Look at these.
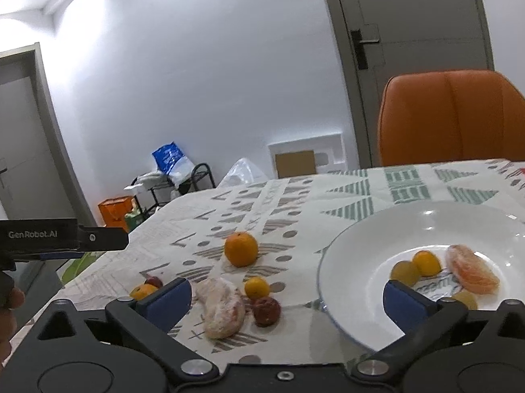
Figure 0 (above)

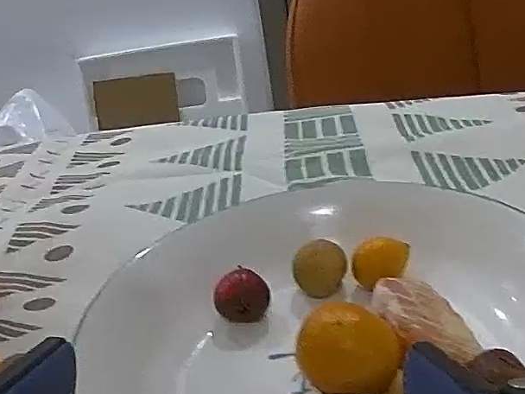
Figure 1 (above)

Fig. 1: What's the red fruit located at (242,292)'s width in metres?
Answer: 0.026
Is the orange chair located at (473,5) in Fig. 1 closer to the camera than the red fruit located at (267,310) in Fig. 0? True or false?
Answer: False
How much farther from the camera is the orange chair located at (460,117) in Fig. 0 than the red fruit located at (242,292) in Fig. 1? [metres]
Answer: 0.392
